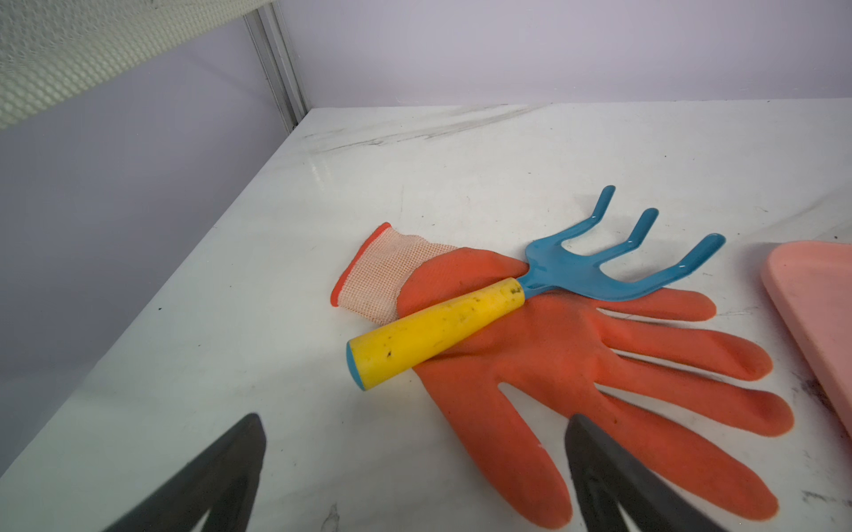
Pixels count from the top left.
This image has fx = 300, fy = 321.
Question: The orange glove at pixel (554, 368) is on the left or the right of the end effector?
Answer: right

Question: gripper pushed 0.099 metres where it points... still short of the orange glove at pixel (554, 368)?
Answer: No

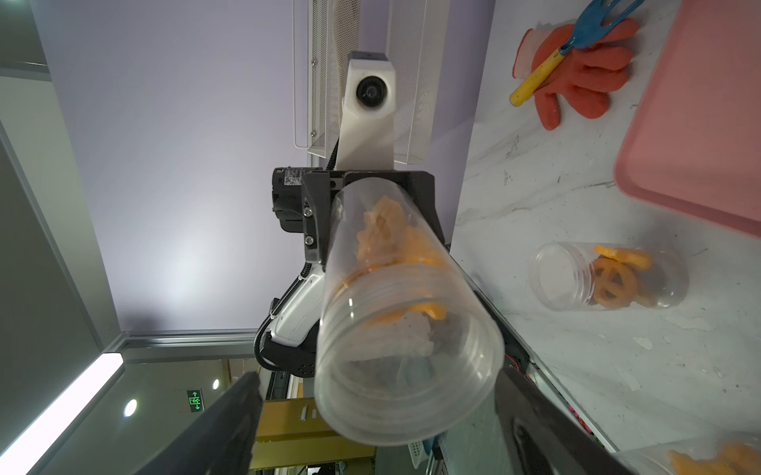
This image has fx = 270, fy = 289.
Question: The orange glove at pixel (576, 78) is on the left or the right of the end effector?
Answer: right

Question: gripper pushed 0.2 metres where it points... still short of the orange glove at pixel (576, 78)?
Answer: Yes

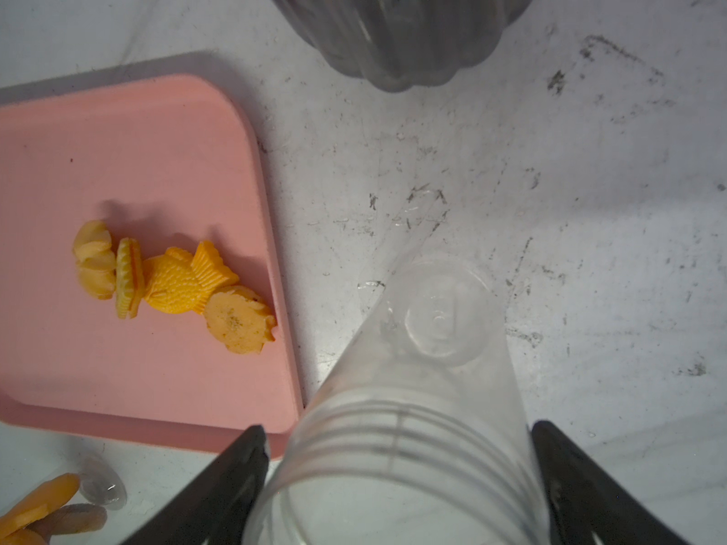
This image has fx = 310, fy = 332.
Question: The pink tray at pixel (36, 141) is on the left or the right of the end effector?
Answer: left

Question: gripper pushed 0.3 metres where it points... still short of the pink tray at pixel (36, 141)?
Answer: No

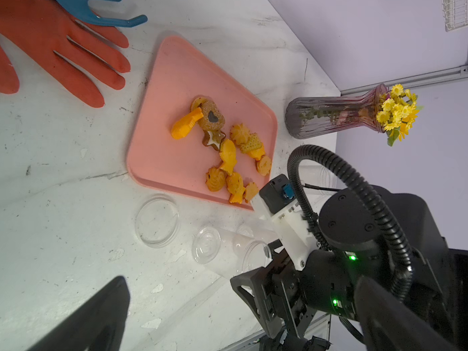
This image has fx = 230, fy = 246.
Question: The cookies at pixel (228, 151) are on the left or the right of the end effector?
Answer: left

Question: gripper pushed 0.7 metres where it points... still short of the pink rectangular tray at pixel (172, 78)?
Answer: No

